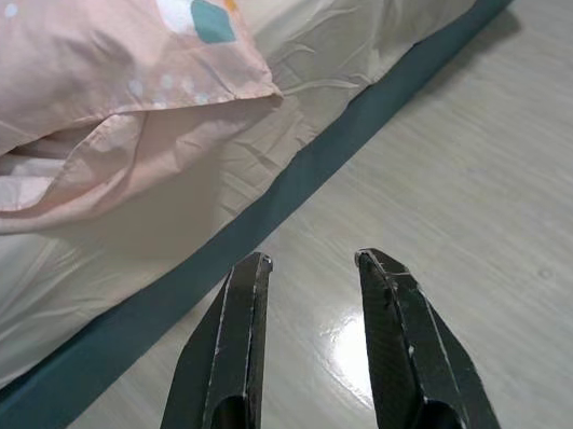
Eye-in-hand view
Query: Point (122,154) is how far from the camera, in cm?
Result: Approximately 48.4 cm.
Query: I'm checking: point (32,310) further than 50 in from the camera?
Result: No
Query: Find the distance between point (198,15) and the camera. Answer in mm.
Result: Roughly 486 mm.
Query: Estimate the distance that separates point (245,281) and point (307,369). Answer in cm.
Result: 74.9 cm or so.
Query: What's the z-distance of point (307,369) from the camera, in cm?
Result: Roughly 79.2 cm.
